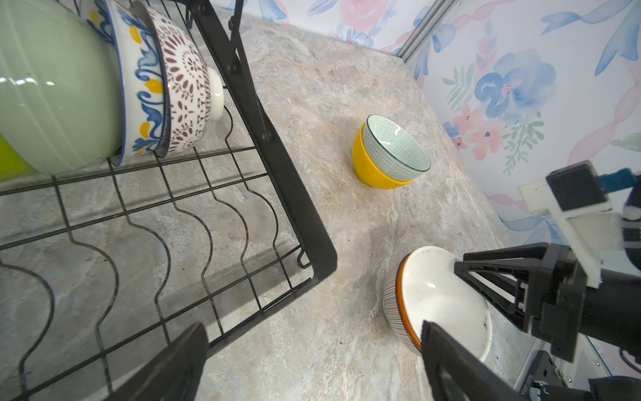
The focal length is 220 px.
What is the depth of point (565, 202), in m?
0.183
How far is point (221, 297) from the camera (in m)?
0.207
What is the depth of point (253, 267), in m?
0.230
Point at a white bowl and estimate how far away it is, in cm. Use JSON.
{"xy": [426, 293], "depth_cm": 27.1}
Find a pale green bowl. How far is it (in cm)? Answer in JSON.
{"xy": [61, 102], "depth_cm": 12.9}
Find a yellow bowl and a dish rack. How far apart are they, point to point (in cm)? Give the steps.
Yellow bowl: pixel (368, 173), depth: about 31.7 cm
Dish rack: pixel (279, 166), depth: about 23.8 cm
Difference in the image plane: about 11.3 cm
Depth difference = 31.7 - 23.8 = 7.9 cm
Total distance = sqrt(difference in the image plane^2 + depth difference^2) = sqrt(11.3^2 + 7.9^2) = 13.8 cm
